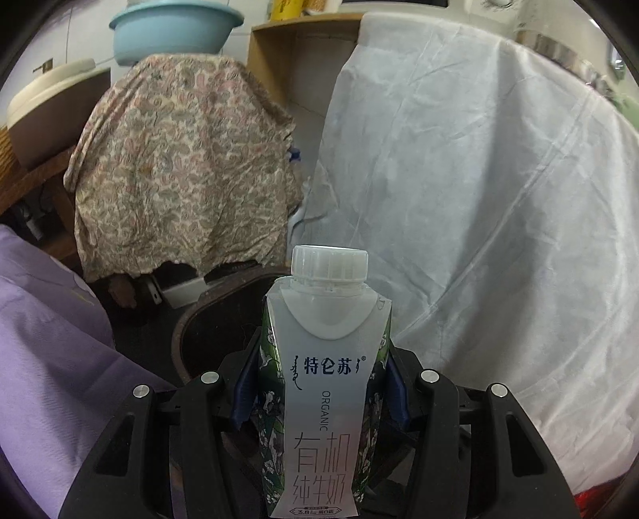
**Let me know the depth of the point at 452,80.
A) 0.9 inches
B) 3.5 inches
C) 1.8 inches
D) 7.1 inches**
D)

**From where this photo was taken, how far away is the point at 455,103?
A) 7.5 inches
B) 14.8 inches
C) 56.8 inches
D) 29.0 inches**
A)

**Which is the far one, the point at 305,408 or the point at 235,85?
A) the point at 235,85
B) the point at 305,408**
A)

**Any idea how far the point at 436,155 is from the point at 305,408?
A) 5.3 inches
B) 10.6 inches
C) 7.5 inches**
B)

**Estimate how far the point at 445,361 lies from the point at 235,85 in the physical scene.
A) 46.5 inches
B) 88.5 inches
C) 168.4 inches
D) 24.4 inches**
D)

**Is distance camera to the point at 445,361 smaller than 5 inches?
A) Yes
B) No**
B)

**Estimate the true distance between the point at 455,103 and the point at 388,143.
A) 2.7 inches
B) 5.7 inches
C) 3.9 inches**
C)

